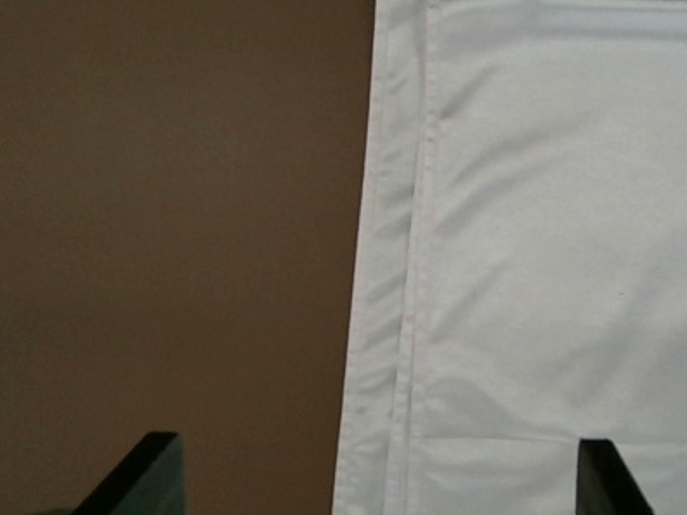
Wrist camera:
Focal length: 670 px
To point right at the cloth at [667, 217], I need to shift 20.0 cm right and 2.9 cm up.
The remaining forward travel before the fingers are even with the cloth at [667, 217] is 36.5 cm.
